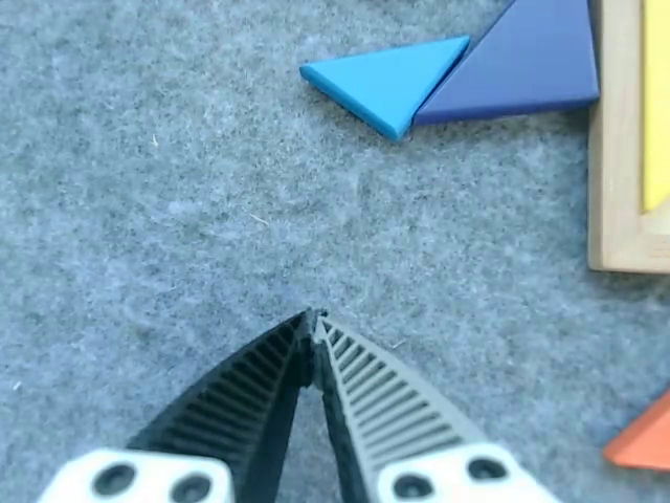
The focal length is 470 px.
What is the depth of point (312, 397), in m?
0.128
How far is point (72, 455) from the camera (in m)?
0.139
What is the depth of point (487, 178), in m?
0.129
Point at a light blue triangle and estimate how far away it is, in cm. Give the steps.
Pixel: (393, 79)
Edge pixels: (383, 50), (399, 138)
Span in pixels = sqrt((399 - 383)^2 + (138 - 50)^2) = 89 px
True span ≈ 2.4 cm
Depth = focal length * true span / span in pixels = 470 * 2.4 / 89 = 12.7 cm
